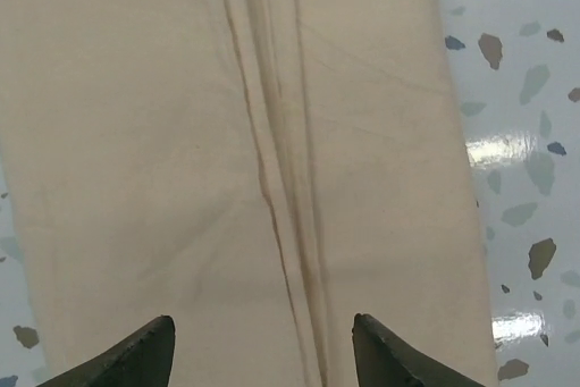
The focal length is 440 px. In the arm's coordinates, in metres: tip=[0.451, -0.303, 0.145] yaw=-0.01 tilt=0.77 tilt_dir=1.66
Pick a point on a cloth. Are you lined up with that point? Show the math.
Cloth: at (232, 144)
Where the gripper would land if lowered straight down: (287, 280)
Error right in the image ≈ -0.029 m
Error up in the image ≈ 0.071 m
Image right, in the arm's axes = (cos(yaw), sin(yaw)) = (cos(-0.01), sin(-0.01)) = (1.000, -0.010)
Image up, in the arm's axes = (-sin(yaw), cos(yaw)) = (0.010, 1.000)
Move = error right · image right + error up · image up = -0.029 · (1.000, -0.010) + 0.071 · (0.010, 1.000) = (-0.028, 0.071) m
Goal = tip + move = (0.451, -0.303) + (-0.028, 0.071) = (0.423, -0.232) m
Distance to move = √((-0.028)² + 0.071²) = 0.076 m
Lined up (within 0.02 m)? 0.076 ≥ 0.02, so no
